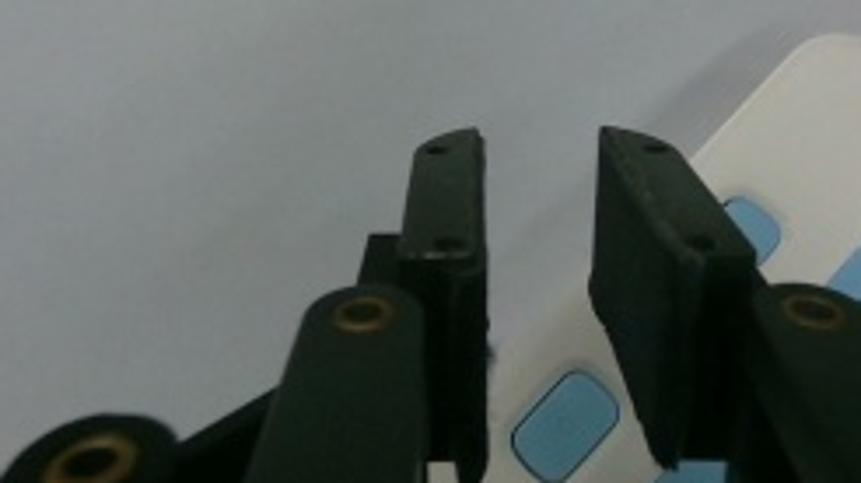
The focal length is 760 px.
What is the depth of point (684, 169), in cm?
9.3
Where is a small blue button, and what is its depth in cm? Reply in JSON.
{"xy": [565, 421], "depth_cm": 12.5}
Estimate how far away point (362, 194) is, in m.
0.177
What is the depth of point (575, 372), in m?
0.128
